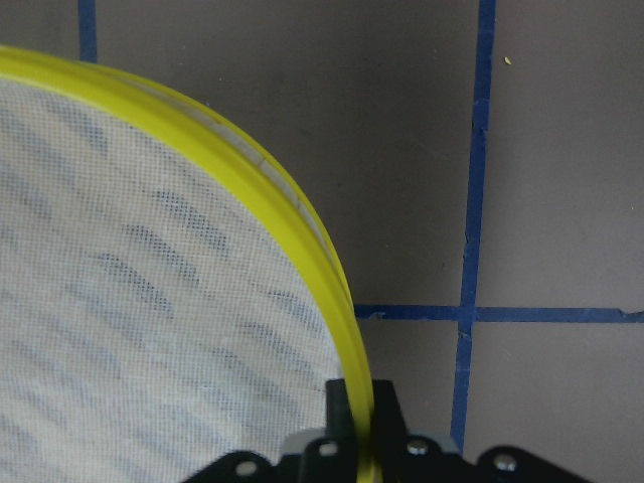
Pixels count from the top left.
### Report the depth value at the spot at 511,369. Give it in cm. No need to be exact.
roughly 32cm

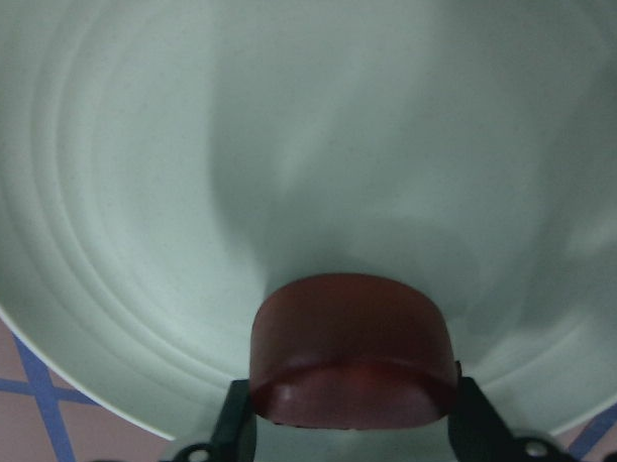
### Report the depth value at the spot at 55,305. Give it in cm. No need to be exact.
roughly 15cm

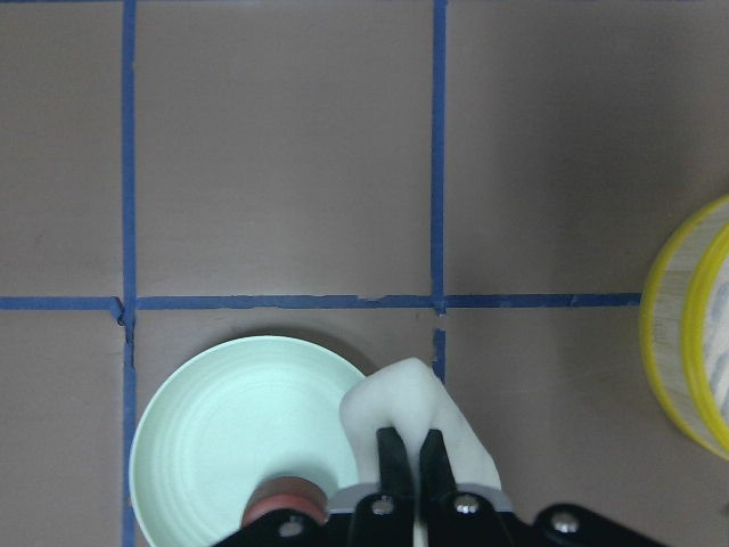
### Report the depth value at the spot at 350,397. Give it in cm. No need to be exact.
roughly 19cm

